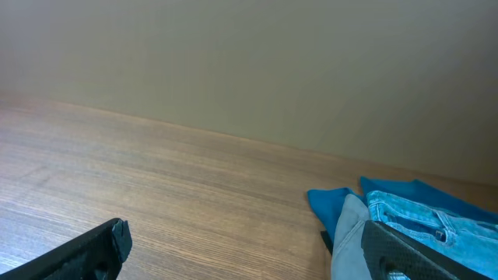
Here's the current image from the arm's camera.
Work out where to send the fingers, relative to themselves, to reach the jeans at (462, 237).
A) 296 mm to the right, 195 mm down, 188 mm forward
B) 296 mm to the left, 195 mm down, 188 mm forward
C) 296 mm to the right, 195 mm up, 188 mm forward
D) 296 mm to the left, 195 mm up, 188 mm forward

A)

